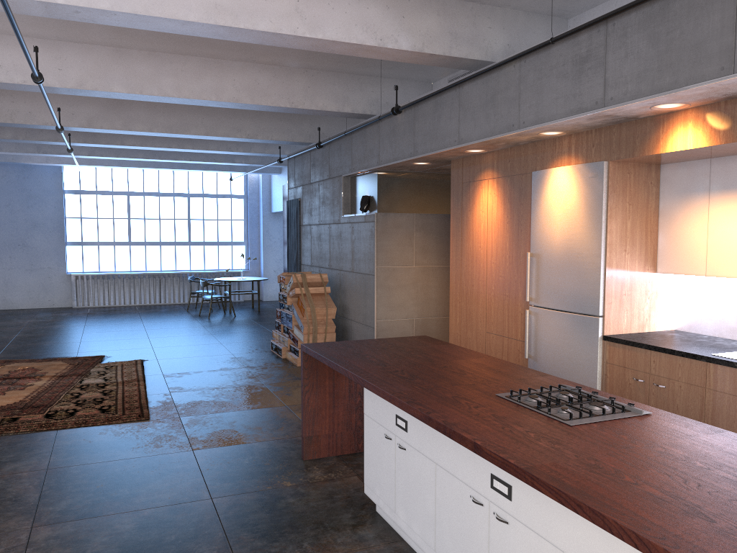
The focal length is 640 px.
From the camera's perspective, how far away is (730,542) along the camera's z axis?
1840 millimetres

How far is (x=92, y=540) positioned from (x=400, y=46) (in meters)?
4.44

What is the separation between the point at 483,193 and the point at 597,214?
1.81 meters

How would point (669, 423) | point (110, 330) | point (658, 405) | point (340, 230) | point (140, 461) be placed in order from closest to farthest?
point (669, 423), point (658, 405), point (140, 461), point (340, 230), point (110, 330)

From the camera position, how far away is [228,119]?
34.6 ft

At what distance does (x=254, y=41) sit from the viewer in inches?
211

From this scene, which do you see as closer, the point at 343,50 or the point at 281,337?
the point at 343,50

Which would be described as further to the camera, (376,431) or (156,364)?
(156,364)

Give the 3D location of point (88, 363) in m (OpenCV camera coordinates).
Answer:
(-4.32, 1.03, 8.96)

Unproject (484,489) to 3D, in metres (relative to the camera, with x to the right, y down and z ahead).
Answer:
(0.40, 0.91, 2.90)

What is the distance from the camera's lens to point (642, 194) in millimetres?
5213

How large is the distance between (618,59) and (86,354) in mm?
8803

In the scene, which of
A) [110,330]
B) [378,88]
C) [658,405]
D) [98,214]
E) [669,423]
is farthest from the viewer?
[98,214]

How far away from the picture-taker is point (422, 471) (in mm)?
3487

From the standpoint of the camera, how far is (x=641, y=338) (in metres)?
5.03

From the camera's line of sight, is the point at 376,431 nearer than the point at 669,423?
No

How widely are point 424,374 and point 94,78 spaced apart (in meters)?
5.57

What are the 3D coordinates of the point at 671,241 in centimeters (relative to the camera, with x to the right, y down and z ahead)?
(225, -40, 519)

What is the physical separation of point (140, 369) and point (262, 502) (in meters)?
4.98

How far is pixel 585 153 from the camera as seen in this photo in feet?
17.4

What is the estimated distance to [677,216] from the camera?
5130 mm

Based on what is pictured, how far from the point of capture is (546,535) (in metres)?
2.49

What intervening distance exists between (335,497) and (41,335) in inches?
371
